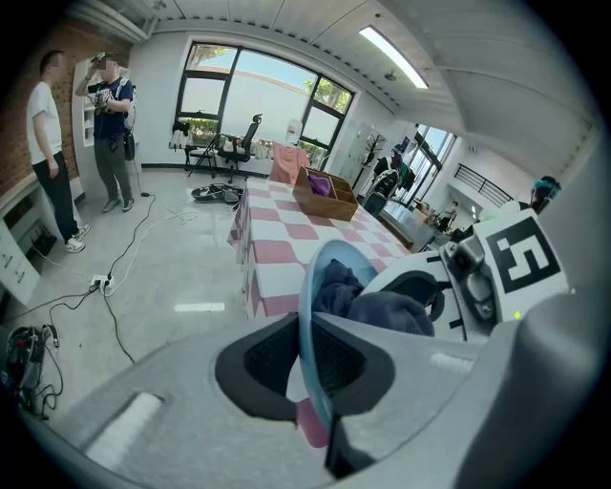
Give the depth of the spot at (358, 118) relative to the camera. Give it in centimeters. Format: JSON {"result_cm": 256.7}
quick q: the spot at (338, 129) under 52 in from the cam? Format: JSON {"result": false}
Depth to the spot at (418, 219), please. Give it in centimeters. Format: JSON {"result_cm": 425.0}
